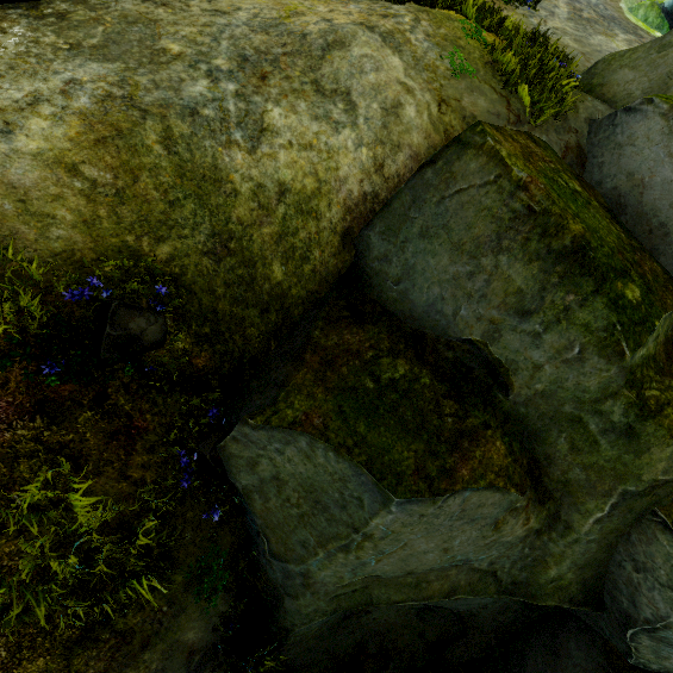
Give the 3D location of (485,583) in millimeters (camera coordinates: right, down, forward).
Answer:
(1942, 3206, 4753)

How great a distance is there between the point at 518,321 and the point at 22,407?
455 cm

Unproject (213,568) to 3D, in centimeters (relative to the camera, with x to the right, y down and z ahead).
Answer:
(-142, 271, 437)

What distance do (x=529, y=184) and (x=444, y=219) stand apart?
34.2 inches

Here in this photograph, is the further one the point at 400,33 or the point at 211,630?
the point at 400,33

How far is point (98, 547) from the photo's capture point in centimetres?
328

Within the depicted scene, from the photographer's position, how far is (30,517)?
3.10 meters

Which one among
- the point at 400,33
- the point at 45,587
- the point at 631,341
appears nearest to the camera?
the point at 45,587

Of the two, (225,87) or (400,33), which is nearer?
(225,87)

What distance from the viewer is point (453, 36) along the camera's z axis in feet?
19.6

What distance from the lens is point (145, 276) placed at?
3.94m

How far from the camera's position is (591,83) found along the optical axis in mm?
6819

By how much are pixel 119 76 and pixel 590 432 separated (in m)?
6.50

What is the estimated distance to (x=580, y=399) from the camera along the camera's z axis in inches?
149

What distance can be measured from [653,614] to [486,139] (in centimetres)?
542

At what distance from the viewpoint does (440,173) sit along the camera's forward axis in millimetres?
4216

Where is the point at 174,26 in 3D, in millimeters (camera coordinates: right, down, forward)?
(-2083, -3997, 5188)

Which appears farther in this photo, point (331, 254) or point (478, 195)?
point (331, 254)

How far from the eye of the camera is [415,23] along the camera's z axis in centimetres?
581

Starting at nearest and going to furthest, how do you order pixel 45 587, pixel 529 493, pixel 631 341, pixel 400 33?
pixel 45 587 → pixel 631 341 → pixel 529 493 → pixel 400 33

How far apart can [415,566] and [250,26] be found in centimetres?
727

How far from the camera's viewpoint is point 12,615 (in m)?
2.65

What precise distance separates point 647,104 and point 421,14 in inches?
137
